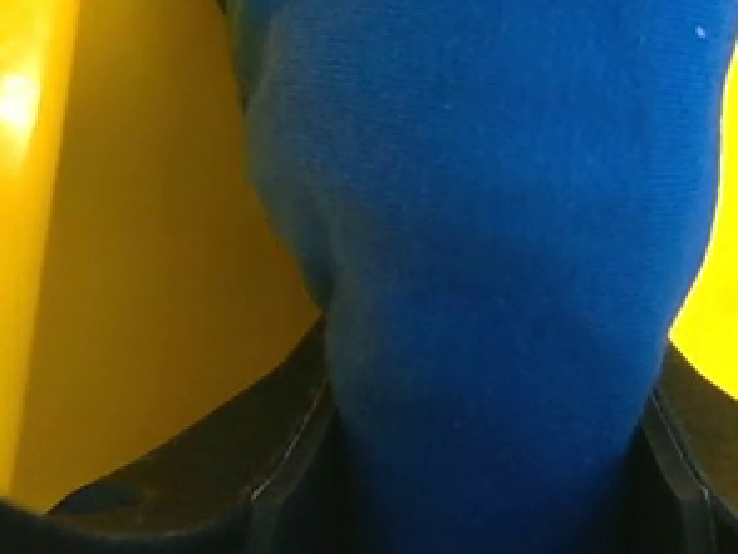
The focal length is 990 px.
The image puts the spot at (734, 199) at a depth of 19.7 centimeters.
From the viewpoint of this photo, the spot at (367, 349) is 8.9 centimeters away.
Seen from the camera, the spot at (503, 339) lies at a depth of 8.5 centimeters.
